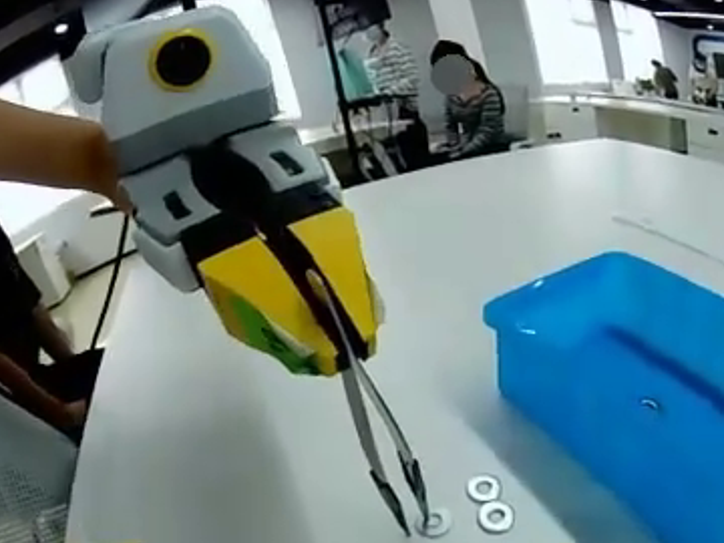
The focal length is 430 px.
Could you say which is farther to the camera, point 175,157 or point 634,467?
point 175,157

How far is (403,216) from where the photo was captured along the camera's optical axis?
55.0 centimetres

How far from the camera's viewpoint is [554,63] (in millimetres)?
4362

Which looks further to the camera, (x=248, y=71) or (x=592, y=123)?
(x=592, y=123)

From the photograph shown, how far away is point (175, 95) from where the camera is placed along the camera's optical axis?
15.4 cm

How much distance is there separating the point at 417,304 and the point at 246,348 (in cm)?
13.7

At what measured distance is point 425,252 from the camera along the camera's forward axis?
0.425 m

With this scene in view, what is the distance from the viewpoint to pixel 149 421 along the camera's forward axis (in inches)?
9.89

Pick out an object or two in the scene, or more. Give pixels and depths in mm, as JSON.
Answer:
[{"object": "loose washers", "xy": [491, 505], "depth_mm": 152}, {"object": "small washer", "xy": [433, 521], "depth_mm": 151}]

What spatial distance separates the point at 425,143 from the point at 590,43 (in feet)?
13.534

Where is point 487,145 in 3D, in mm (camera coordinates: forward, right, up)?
(2125, 658, 687)

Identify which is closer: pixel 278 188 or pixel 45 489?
pixel 278 188

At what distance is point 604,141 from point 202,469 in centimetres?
113.1

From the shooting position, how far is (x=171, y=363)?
12.60 inches

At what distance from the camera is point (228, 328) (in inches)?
4.99

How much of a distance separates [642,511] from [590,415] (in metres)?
0.048

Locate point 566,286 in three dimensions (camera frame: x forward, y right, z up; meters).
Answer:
(0.224, 0.117, -0.004)

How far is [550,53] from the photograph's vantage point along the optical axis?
14.152ft
